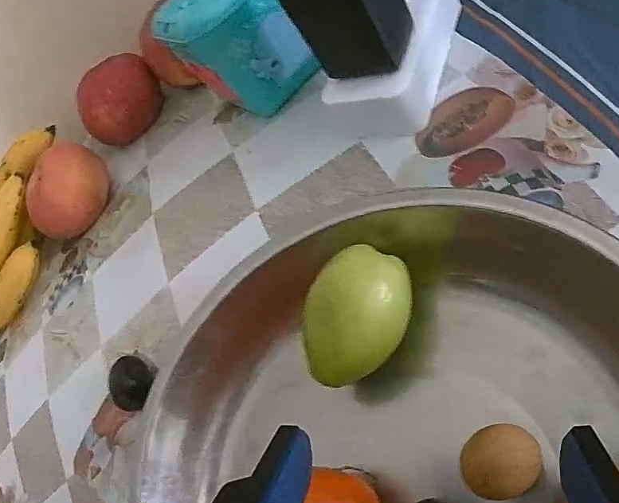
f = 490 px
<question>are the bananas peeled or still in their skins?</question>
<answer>they're still in their skins.</answer>
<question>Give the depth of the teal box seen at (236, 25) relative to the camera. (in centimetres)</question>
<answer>24.8</answer>
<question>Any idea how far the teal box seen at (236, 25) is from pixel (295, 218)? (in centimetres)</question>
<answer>11.3</answer>
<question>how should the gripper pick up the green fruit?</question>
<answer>close gently around its sides so it doesn't get bruised or slip out.</answer>
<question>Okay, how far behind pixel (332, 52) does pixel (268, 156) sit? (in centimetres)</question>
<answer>6.6</answer>
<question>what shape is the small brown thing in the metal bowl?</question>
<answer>round, like a ball</answer>
